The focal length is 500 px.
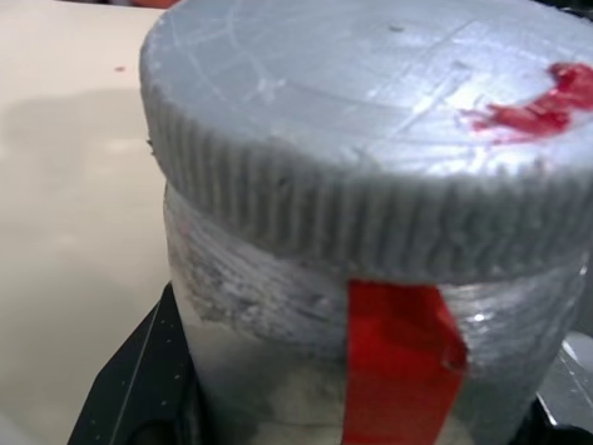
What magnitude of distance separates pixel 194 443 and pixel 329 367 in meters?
0.023

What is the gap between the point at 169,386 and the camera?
0.200 ft

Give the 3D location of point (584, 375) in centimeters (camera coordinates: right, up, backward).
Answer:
(3.9, -2.1, -6.6)

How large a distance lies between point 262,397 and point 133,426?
0.052ft

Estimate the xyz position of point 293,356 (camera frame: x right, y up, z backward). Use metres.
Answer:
(0.000, -0.014, -0.053)

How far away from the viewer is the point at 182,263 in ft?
0.184

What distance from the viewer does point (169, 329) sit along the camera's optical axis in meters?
0.069

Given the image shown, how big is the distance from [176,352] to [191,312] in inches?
0.43

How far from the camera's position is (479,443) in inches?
2.27

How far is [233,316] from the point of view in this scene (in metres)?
0.053

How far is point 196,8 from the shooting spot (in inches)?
2.39

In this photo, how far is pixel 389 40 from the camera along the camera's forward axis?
58 millimetres

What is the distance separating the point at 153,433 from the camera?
57 mm

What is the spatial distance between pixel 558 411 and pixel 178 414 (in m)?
0.046

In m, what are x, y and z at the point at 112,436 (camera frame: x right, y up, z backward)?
(-0.021, -0.025, -0.056)

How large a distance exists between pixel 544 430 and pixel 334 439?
0.085ft

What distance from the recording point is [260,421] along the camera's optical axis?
0.189ft
